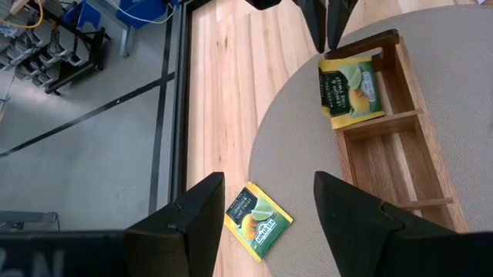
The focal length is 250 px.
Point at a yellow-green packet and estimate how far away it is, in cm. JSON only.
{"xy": [257, 220], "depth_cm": 30.3}
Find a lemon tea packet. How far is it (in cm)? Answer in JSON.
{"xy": [350, 95], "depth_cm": 24.3}
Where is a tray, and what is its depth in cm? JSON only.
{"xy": [393, 164], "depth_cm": 24.9}
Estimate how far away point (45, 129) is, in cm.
276.7
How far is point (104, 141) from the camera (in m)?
2.10
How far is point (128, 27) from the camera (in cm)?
244.2
